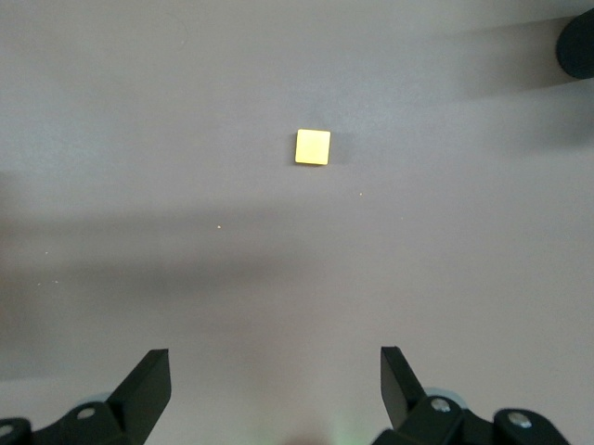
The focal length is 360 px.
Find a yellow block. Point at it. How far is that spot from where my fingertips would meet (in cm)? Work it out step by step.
Where the fingertips would meet: at (275, 354), depth ≈ 16.4 cm
Yellow block: at (314, 146), depth ≈ 54.3 cm
Forward = object depth − fingertip depth = 54.3 − 16.4 = 37.9 cm
Right of the fingertips ≈ 3.3 cm
Down from the fingertips ≈ -17.8 cm
Distance = √(forward² + right² + down²) = √(37.9² + 3.3² + (-17.8)²) = 42.0 cm
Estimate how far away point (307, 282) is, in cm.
62.8
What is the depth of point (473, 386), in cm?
65.7
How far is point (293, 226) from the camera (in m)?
0.61
